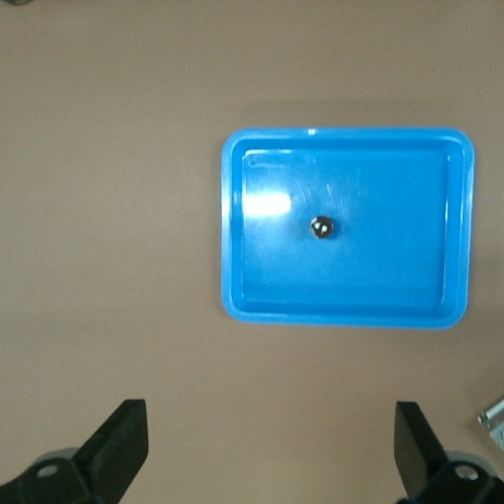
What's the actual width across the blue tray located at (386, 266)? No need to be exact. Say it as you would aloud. thirty-three centimetres
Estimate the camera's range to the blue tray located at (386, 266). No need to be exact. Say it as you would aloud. fifty-nine centimetres
